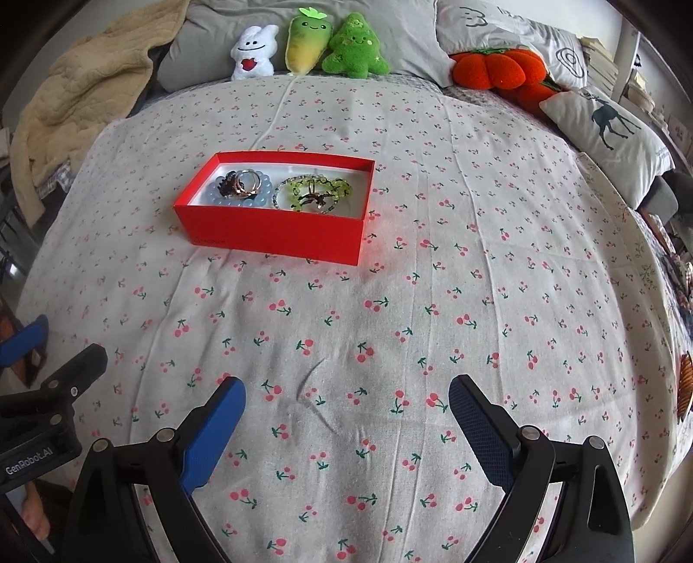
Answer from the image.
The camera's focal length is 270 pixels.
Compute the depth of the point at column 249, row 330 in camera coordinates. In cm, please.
20.4

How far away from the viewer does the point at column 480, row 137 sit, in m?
0.360

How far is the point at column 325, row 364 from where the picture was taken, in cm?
19.3

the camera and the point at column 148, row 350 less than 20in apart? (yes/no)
Yes.

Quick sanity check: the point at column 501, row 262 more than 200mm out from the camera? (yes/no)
Yes.

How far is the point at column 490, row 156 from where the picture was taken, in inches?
13.9

